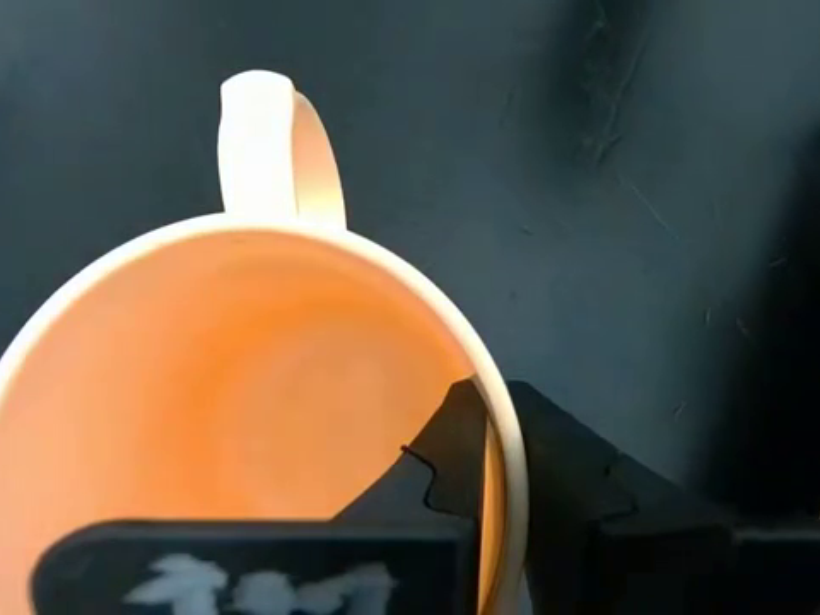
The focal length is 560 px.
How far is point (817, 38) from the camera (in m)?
0.214
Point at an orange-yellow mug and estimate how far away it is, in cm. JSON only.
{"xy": [224, 374], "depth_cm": 13.6}
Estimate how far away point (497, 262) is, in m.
0.192
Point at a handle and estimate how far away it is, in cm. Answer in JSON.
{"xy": [277, 164], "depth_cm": 10.9}
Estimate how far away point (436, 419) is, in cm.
8.7
